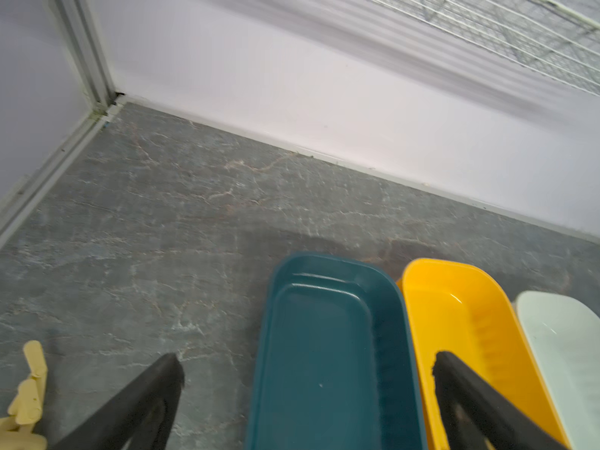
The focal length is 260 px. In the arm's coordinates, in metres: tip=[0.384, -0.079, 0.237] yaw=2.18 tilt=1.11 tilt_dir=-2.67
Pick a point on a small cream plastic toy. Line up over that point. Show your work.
Small cream plastic toy: at (12, 439)
Going straight down, the gripper lands at: (249, 401)
Offset right in the picture: about -0.174 m
Offset up in the picture: about -0.022 m
Picture right, in the arm's axes = (cos(yaw), sin(yaw)) = (cos(2.18), sin(2.18)) = (-0.572, 0.820)
Picture up, in the arm's axes = (-sin(yaw), cos(yaw)) = (-0.820, -0.572)
Move = offset right * picture right + offset up * picture up = -0.174 * (-0.572, 0.820) + (-0.022) * (-0.820, -0.572) = (0.118, -0.130) m
Goal = tip + move = (0.384, -0.079) + (0.118, -0.130) = (0.502, -0.209) m
Distance to move = sqrt(0.118^2 + (-0.130)^2) = 0.176 m
Already lined up (within 0.02 m)? 0.176 >= 0.02, so no
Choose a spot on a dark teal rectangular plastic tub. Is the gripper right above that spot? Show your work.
Dark teal rectangular plastic tub: at (336, 395)
Going straight down, the gripper lands at: (249, 401)
Offset right in the picture: about 0.104 m
Offset up in the picture: about 0.009 m
Picture right, in the arm's axes = (cos(yaw), sin(yaw)) = (cos(2.18), sin(2.18)) = (-0.572, 0.820)
Picture up, in the arm's axes = (-sin(yaw), cos(yaw)) = (-0.820, -0.572)
Move = offset right * picture right + offset up * picture up = 0.104 * (-0.572, 0.820) + 0.009 * (-0.820, -0.572) = (-0.067, 0.080) m
Goal = tip + move = (0.384, -0.079) + (-0.067, 0.080) = (0.317, 0.001) m
Distance to move = sqrt((-0.067)^2 + 0.080^2) = 0.104 m
Lined up (within 0.02 m)? 0.104 >= 0.02, so no
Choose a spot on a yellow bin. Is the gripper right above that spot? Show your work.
Yellow bin: at (462, 318)
Going straight down, the gripper lands at: (249, 401)
Offset right in the picture: about 0.314 m
Offset up in the picture: about 0.103 m
Picture right, in the arm's axes = (cos(yaw), sin(yaw)) = (cos(2.18), sin(2.18)) = (-0.572, 0.820)
Picture up, in the arm's axes = (-sin(yaw), cos(yaw)) = (-0.820, -0.572)
Move = offset right * picture right + offset up * picture up = 0.314 * (-0.572, 0.820) + 0.103 * (-0.820, -0.572) = (-0.264, 0.199) m
Goal = tip + move = (0.384, -0.079) + (-0.264, 0.199) = (0.120, 0.120) m
Distance to move = sqrt((-0.264)^2 + 0.199^2) = 0.331 m
Lined up (within 0.02 m)? 0.331 >= 0.02, so no
